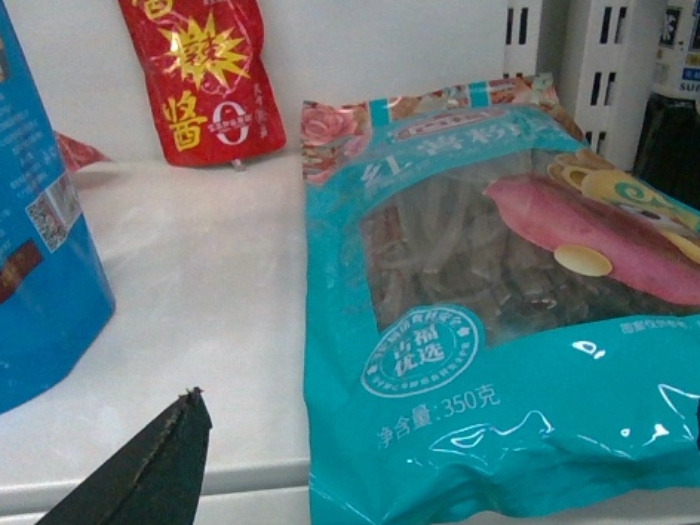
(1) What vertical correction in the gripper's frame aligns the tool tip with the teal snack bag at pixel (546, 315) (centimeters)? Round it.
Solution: 4cm down
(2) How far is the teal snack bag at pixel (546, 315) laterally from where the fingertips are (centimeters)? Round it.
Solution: 4cm to the right
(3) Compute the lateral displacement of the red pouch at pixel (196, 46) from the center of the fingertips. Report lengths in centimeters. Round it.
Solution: 15cm to the left
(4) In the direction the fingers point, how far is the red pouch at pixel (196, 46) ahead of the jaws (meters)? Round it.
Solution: 0.37m
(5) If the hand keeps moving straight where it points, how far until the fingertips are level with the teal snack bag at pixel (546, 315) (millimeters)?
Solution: 92mm
